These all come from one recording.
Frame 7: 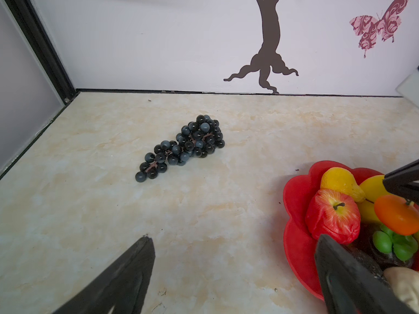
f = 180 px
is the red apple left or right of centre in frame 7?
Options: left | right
right
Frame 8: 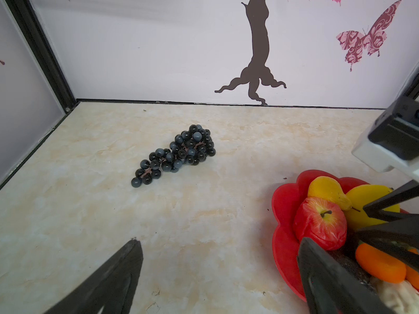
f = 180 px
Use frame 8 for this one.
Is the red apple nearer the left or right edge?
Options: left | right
right
